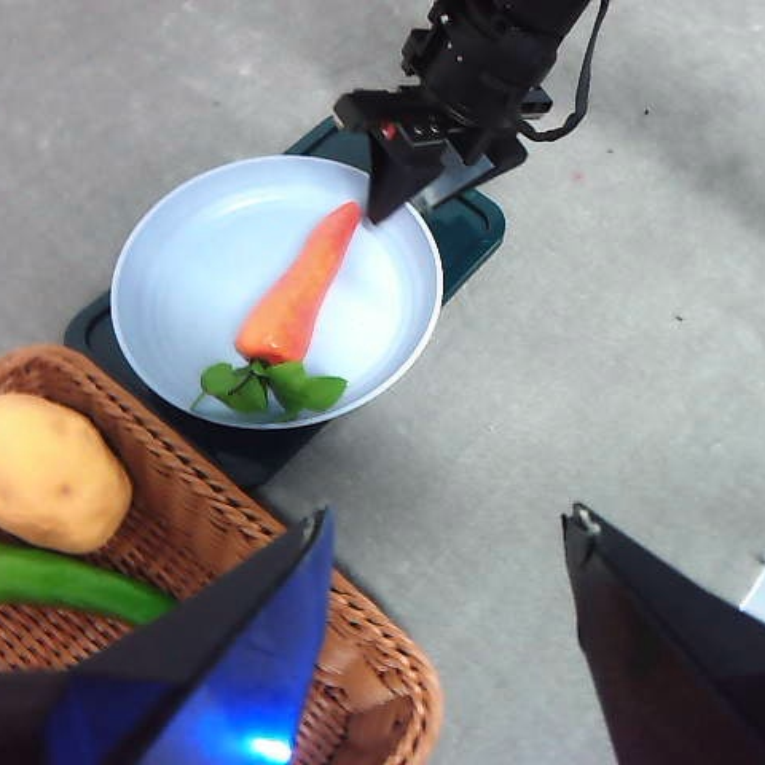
Q1. Please estimate how far the pale blue plate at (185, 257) lies ahead of the gripper tips along its pointing axis. Use centimeters. Roughly is fine. Tell me briefly.
A1. 38 cm.

Q2. Please estimate how far the plain green vegetable lies ahead of the gripper tips along its pointing axis. Use centimeters. Roughly is fine. Tell me briefly.
A2. 19 cm.

Q3. Please estimate how far the red-orange carrot lies ahead of the gripper tips along its pointing axis. Use centimeters. Roughly is fine. Tell me briefly.
A3. 33 cm.

